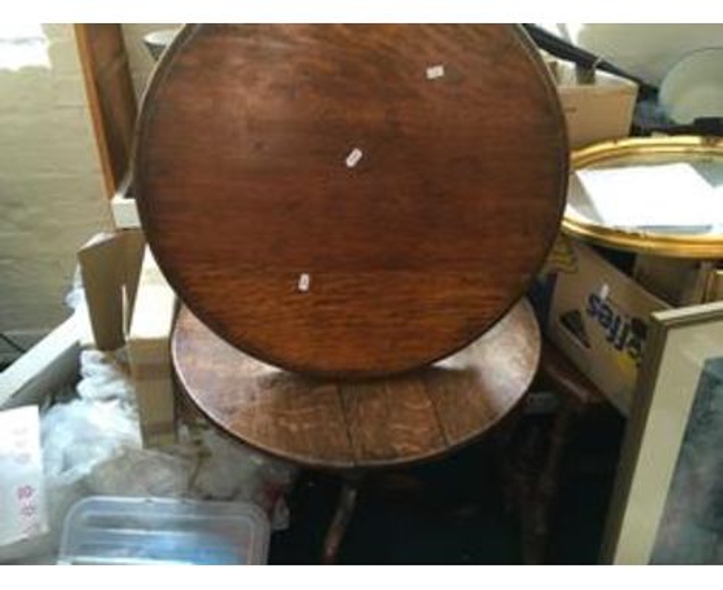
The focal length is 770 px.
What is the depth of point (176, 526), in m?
1.21
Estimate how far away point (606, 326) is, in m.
1.13
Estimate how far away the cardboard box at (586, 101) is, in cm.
123.0
